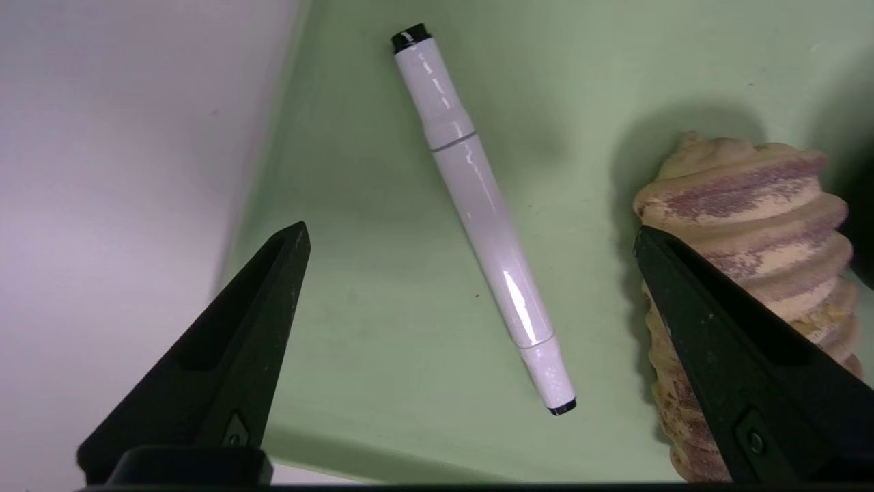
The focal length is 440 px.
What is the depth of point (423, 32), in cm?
13.7
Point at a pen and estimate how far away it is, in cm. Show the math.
Location: (478, 204)
Opposite edges: (405, 29), (568, 410)
Size in the image = √((568 − 405)² + (410 − 29)²) = 414 px
Real size ≈ 15.2 cm
Depth = focal length × real size ÷ size in the image = 440 × 15.2 ÷ 414 = 16.2 cm
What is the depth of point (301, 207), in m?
0.157
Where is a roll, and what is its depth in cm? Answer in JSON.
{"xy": [751, 226], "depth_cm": 13.3}
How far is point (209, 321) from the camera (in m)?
0.082
